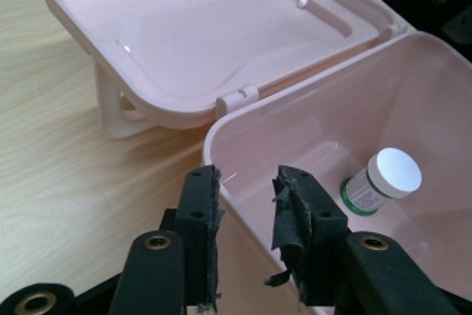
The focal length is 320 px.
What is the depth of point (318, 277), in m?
0.08
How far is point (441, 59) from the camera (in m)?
0.24
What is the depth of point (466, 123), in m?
0.24
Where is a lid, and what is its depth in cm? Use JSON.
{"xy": [182, 51], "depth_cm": 20.6}
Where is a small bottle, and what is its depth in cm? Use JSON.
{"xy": [386, 181], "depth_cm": 24.8}
